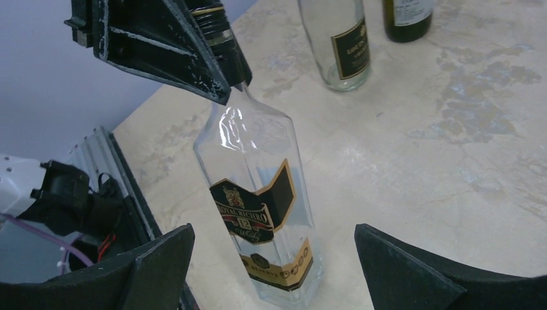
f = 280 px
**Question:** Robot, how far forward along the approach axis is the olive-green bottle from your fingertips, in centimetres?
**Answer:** Approximately 36.1 centimeters.

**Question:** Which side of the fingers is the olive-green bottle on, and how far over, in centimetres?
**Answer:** Roughly 19.8 centimeters right for the olive-green bottle.

